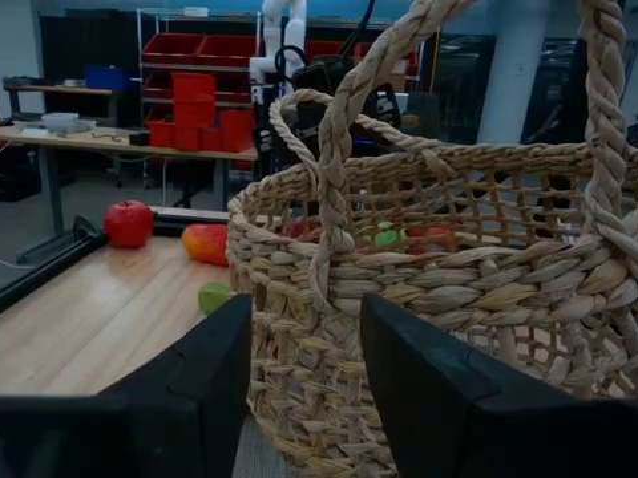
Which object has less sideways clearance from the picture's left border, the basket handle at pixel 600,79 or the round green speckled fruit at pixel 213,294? the round green speckled fruit
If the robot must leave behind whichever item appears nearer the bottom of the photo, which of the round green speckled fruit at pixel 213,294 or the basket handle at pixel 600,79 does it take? the basket handle
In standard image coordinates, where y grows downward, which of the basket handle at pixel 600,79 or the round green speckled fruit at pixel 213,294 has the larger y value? the round green speckled fruit
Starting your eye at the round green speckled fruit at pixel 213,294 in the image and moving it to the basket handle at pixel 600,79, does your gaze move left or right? right
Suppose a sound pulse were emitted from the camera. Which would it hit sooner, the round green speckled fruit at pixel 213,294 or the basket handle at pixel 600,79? the basket handle
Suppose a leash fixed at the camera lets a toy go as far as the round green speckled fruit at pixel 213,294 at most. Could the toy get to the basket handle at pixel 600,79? yes
